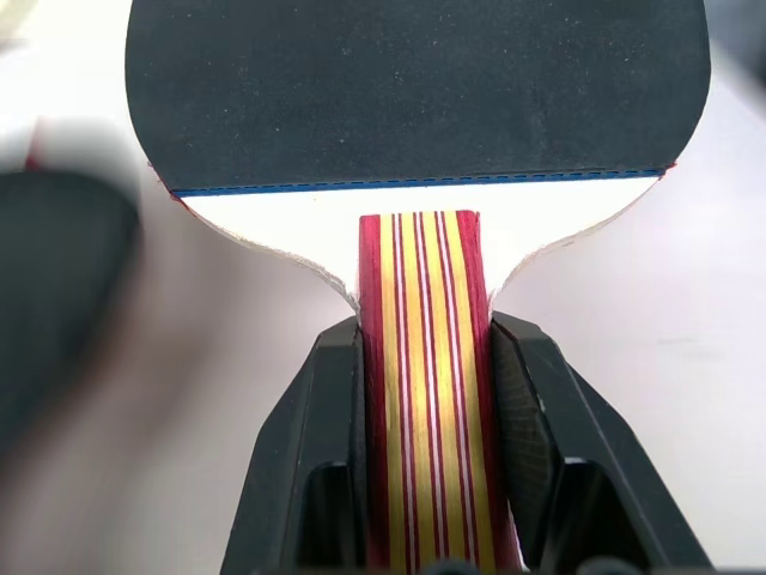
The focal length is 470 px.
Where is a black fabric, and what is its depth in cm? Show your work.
Position in the image: (251, 92)
Endpoints: (128, 95), (705, 95)
Size in the image = 705 - 128 = 577 px
True size ~ 13.9 cm
Depth = focal length * true size / size in the image = 470 * 13.9 / 577 = 11.3 cm
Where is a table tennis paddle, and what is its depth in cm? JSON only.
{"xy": [402, 146], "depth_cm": 11.0}
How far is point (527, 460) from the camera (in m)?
0.068
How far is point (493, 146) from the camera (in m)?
0.110
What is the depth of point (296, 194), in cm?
10.7
